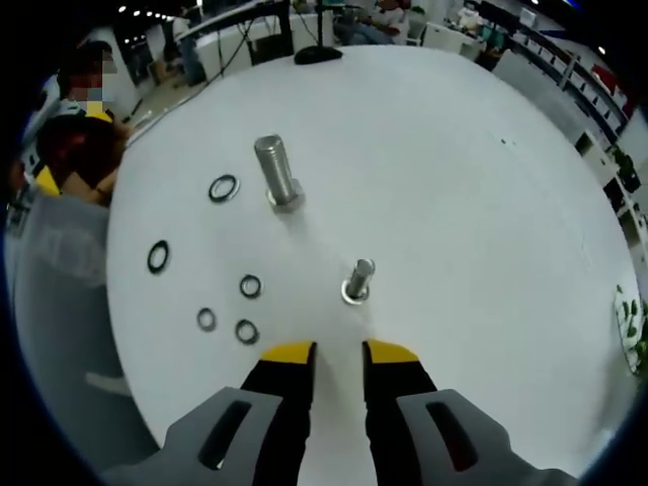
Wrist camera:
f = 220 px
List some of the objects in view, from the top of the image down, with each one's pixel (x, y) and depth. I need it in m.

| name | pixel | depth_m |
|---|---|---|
| silver metal bolt | [269, 150] | 0.120 |
| silver metal bolt | [355, 290] | 0.130 |

